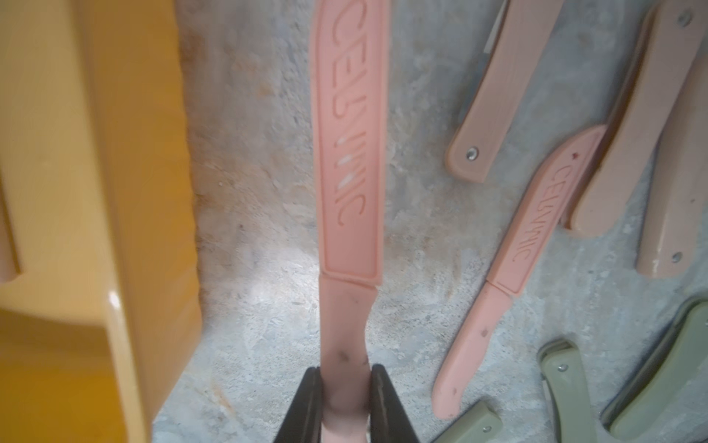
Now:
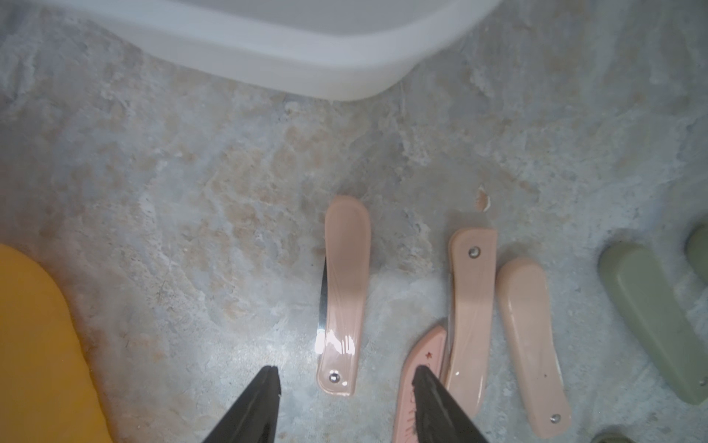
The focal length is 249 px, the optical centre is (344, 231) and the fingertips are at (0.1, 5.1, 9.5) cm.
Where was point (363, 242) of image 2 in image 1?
out of view
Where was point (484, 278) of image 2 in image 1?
[684, 55]
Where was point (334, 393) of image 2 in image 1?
[464, 177]
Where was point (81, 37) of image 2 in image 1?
out of view
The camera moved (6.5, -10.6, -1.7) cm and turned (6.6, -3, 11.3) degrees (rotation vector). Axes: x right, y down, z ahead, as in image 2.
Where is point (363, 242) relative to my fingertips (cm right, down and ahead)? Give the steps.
Same point in image 1: out of view, so can't triangulate
Depth by eye ≈ 12.4 cm
Right of the camera = (x - centre x) × depth / focal length = (363 - 344) × 12.4 / 249 = 0.9 cm
Down from the camera = (y - centre y) × depth / focal length = (242 - 231) × 12.4 / 249 = 0.5 cm
From the fingertips = (right, down, depth) - fingertips = (0.9, 0.5, 12.4) - (0.1, 5.1, 9.5) = (0.8, -4.6, 2.9) cm
Would the fingertips close on that exact spot? no
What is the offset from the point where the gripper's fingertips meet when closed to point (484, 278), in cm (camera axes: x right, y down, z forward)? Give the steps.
Same point in image 1: (684, 55)
Lens distortion: small
With the camera's turn undone = (684, 55) rotated by (-6.6, 3, -11.3) degrees = (652, 24)
Parallax in y = 24 - 278 = -254 px
Pixels from centre = 24 - 231 = -207 px
Depth = (focal length × move down - pixels from centre × move ahead) / parallax = (249 × (-10.6) - (-207) × (-1.7)) / (-254) = (-2639.4 - 351.9) / (-254) = -2991.3 / (-254) = 11.8 cm
Right of the camera = (x - centre x) × depth / focal length = (484 - 344) × 11.8 / 249 = 6.6 cm
Down from the camera = (y - centre y) × depth / focal length = (278 - 231) × 11.8 / 249 = 2.2 cm
From the fingertips = (right, down, depth) - fingertips = (6.6, 2.2, 11.8) - (0.1, 5.1, 9.5) = (6.5, -2.9, 2.3) cm
Would the fingertips close on that exact spot? no
